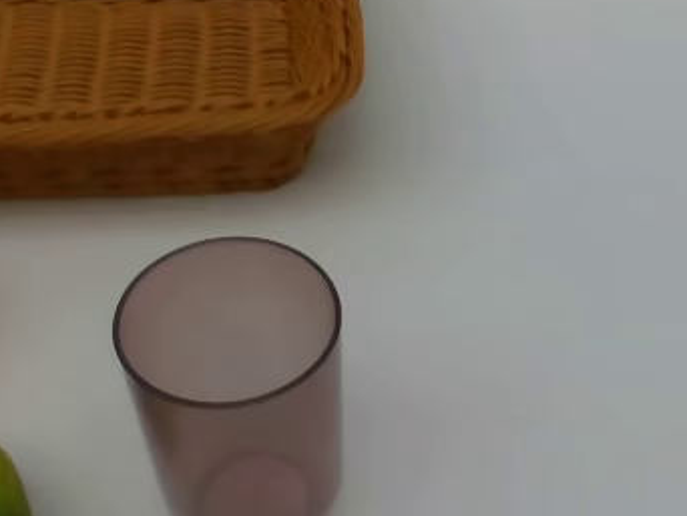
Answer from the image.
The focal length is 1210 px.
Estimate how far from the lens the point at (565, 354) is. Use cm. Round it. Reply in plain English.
Close to 49 cm.

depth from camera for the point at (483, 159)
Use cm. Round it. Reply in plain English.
Approximately 58 cm.

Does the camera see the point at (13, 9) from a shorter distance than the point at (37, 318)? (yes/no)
no

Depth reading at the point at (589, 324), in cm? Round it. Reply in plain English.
It's about 50 cm away.

